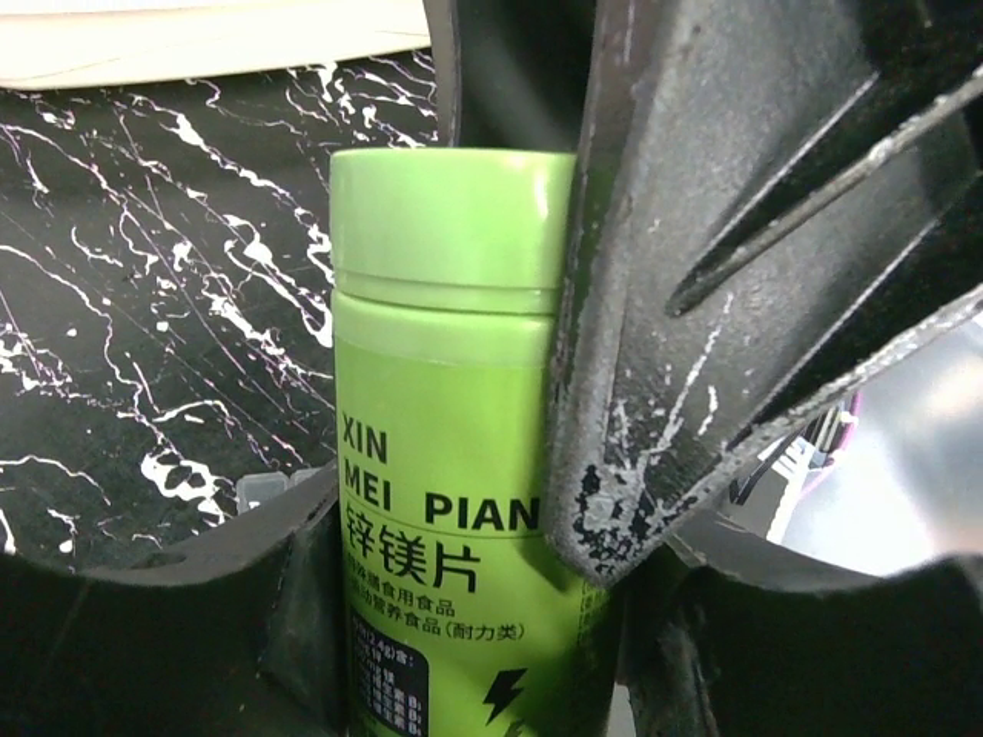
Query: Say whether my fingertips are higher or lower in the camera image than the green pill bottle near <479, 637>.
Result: higher
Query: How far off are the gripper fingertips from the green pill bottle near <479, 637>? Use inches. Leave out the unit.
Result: 2.6
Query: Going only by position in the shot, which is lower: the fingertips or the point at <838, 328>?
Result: the fingertips
